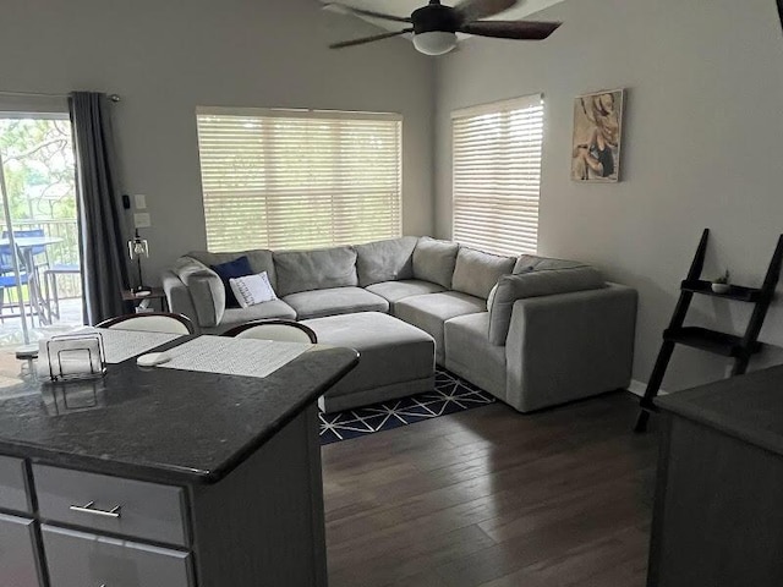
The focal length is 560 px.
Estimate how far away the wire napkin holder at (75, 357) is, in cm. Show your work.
Edges: (46, 357), (105, 357)
Actual size ≈ 17.3 cm
Size in pixels = 105 - 46 = 59 px
Distance from the camera = focal length × actual size / size in pixels = 560 × 17.3 / 59 = 164.2 cm
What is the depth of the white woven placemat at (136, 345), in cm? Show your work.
Edges: (101, 335), (182, 335)
Actual size ≈ 28.9 cm
Size in pixels = 182 - 101 = 81 px
Distance from the camera = focal length × actual size / size in pixels = 560 × 28.9 / 81 = 199.8 cm
